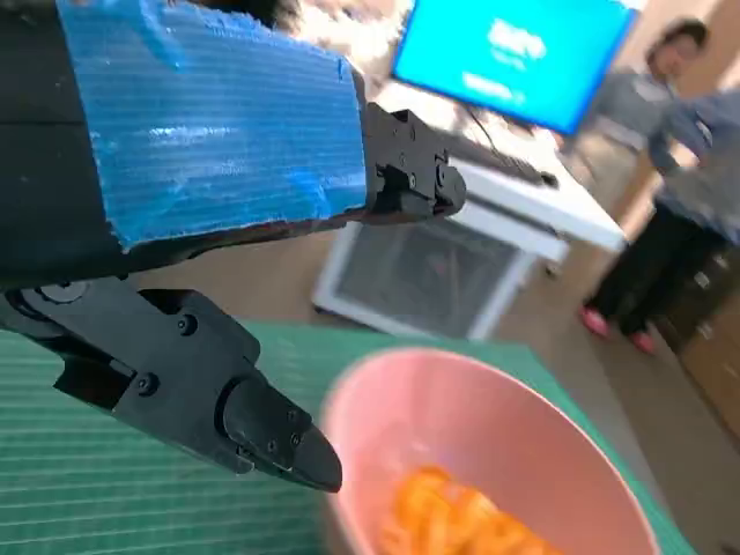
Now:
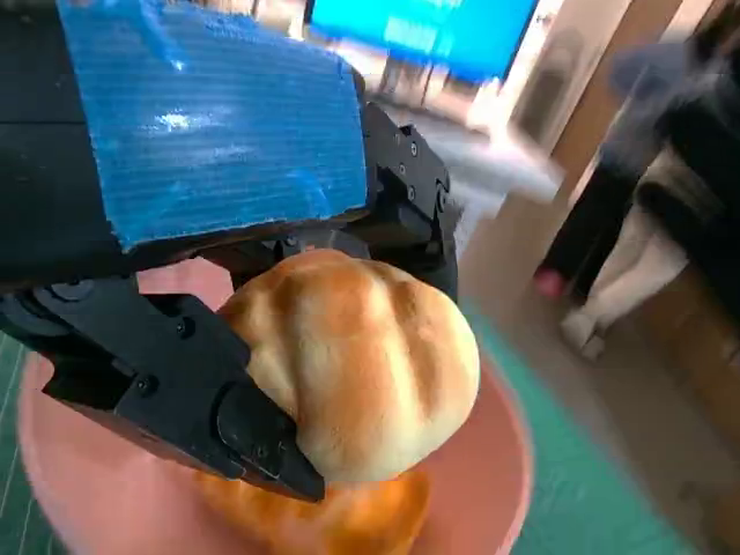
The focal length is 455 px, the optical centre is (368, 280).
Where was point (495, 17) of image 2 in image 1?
[566, 78]
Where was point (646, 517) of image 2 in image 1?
out of view
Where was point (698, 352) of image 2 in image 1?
out of view
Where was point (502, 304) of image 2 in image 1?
[546, 341]
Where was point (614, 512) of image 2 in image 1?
out of view
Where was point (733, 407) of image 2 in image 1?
out of view
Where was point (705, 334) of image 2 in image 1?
out of view
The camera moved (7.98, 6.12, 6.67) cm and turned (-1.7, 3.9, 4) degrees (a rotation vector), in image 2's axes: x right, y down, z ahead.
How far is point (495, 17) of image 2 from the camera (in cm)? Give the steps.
Match in image 1: (566, 78)
Lens distortion: small
With the camera's turn undone = (566, 78) rotated by (1.7, -3.9, -4) degrees = (518, 55)
Disparity in y = 55 - 17 = 38 px
Pixels from centre = 55 - 280 = -225 px
Depth = (focal length * move down - pixels from centre * move ahead) / disparity = (455 * 6.12 - (-225) * 6.67) / 38 = (2784.6 - (-1500.75)) / 38 = 4285.35 / 38 = 112.8 cm
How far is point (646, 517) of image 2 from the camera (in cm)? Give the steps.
Match in image 1: out of view, so can't triangulate
Depth ≈ 31.7 cm
